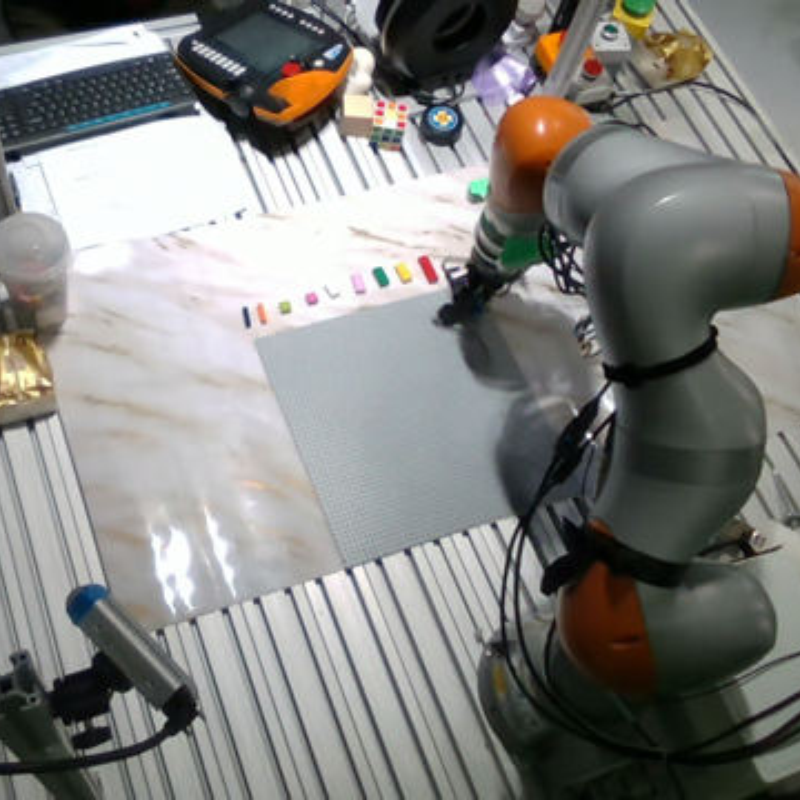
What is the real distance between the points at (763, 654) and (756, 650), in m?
0.01
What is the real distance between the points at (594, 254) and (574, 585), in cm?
32.3
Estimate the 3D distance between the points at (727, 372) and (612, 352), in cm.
10.0
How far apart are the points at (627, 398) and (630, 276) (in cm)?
13.2
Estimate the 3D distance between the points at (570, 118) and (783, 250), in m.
0.41
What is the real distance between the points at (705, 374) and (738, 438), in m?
0.07
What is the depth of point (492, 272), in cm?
146.7
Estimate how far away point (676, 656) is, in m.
0.95
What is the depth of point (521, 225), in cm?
133.0
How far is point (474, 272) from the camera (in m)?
1.50
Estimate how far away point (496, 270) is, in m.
1.46
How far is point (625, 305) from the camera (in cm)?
88.3
